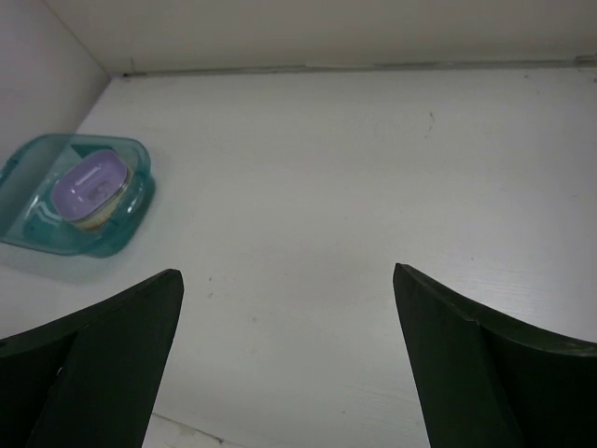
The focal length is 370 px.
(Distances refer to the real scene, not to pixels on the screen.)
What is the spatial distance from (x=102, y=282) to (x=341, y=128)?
0.52 metres

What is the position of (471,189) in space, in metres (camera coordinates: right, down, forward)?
(0.263, -0.058, 0.563)

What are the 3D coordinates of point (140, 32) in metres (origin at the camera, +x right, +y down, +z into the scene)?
(-0.382, -0.465, 0.872)

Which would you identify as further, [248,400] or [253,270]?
[253,270]

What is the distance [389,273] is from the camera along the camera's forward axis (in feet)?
1.75

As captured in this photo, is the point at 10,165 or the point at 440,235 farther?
the point at 10,165

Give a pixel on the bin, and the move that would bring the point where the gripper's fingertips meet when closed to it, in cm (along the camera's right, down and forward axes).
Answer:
(37, 232), offset (-54.1, -0.6, 61.0)

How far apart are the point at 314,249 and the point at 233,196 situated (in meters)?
0.20

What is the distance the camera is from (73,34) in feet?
3.06

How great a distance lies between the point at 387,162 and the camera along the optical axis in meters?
0.62

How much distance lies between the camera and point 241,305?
22.23 inches

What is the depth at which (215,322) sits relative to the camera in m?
0.56

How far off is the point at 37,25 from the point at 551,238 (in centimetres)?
113.6

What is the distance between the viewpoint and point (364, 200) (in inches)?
23.67

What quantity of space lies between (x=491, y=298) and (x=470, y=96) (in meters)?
0.37

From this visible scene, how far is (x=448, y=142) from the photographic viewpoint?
616 mm

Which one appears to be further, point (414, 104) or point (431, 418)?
point (414, 104)

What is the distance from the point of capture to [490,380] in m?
0.07
